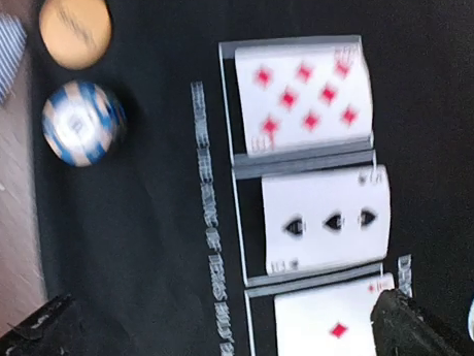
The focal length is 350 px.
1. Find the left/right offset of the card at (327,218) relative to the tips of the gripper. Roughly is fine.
6 centimetres right
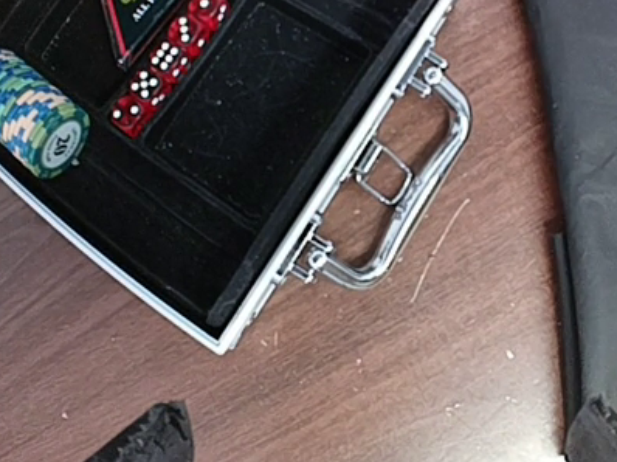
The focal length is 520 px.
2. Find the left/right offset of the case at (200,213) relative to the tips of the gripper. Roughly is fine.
8 centimetres left
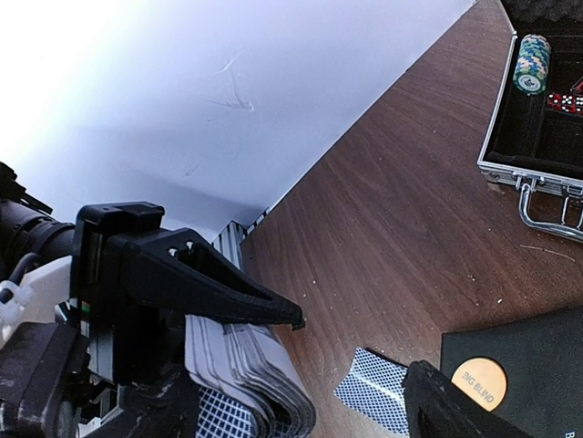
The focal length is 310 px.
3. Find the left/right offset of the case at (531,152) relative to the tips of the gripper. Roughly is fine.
23 centimetres right
